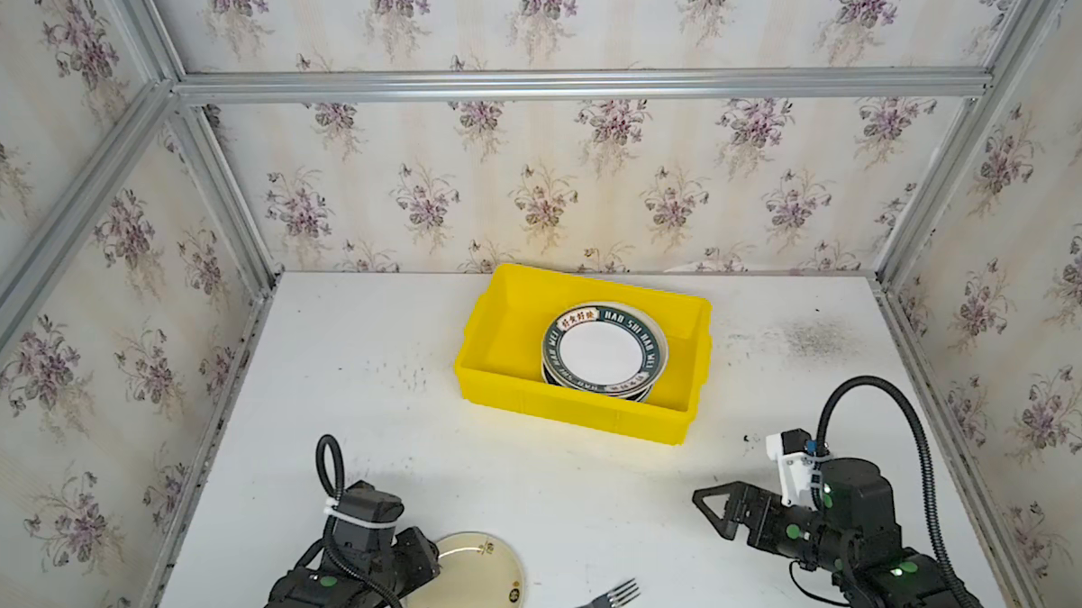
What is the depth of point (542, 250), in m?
1.251
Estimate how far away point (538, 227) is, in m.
1.216
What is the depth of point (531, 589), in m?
0.863
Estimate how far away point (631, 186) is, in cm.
116.1
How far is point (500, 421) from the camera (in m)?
1.020
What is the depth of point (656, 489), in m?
0.960
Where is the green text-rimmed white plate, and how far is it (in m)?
(620, 350), 1.051 m
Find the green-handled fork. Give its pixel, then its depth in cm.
(626, 590), 84.7 cm
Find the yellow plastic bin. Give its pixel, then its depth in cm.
(498, 363), 111.9 cm
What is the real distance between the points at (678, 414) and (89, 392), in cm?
76.4
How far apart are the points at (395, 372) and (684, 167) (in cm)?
60.5
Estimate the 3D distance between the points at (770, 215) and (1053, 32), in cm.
46.6
